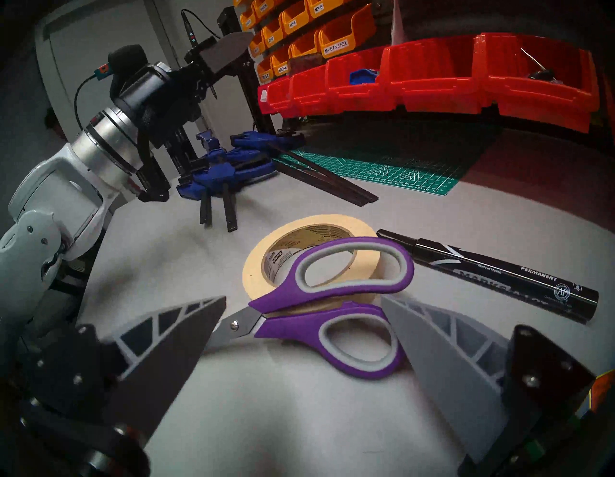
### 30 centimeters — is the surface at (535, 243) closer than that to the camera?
Yes

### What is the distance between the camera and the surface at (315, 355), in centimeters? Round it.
14 centimeters

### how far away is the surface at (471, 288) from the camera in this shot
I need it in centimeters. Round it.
15 centimeters

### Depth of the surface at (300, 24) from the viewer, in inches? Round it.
16 inches

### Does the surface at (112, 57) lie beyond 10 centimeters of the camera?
Yes

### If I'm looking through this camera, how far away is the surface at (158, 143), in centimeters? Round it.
24 centimeters

